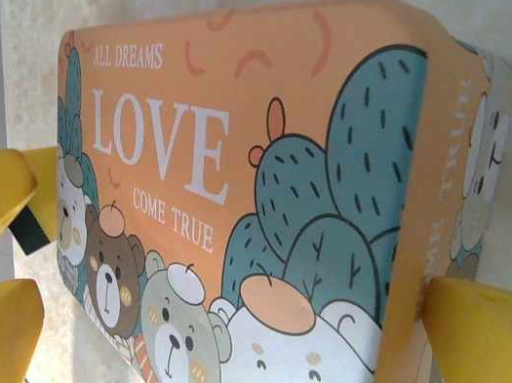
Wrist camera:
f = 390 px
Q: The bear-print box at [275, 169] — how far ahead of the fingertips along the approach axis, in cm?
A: 0.7 cm
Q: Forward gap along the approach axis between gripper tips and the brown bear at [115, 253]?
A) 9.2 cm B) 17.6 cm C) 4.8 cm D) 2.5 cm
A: C
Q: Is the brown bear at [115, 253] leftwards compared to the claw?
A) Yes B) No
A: A
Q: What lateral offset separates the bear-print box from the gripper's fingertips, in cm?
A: right 1.0 cm
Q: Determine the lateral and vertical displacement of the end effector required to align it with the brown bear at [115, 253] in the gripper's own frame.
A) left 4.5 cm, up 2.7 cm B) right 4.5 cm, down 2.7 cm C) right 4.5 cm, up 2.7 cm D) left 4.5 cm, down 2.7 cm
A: D
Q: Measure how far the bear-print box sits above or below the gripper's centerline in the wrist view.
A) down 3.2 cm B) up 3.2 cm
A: B
